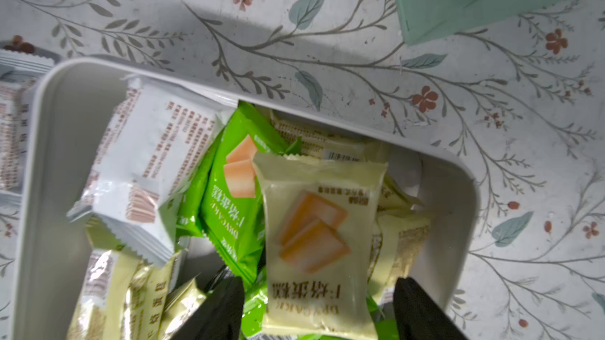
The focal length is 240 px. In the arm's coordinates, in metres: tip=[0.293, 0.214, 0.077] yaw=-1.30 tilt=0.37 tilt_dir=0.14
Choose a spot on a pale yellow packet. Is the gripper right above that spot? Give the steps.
Pale yellow packet: pixel (318, 239)
Spot straight below the gripper: (322, 286)
Gap right in the picture ~ -0.001 m
Gap up in the picture ~ 0.018 m
Picture right, in the arm's axes = (cos(yaw), sin(yaw)) = (cos(-1.30), sin(-1.30)) = (0.267, -0.964)
Picture up, in the arm's axes = (-sin(yaw), cos(yaw)) = (0.964, 0.267)
Move = gap right * picture right + gap up * picture up = -0.001 * (0.267, -0.964) + 0.018 * (0.964, 0.267) = (0.017, 0.006) m
New position = tip + move = (0.293, 0.214) + (0.017, 0.006) = (0.310, 0.220) m
Length of the move = sqrt(0.017**2 + 0.006**2) = 0.018 m
Lined up (within 0.02 m)? 0.018 < 0.02, so yes
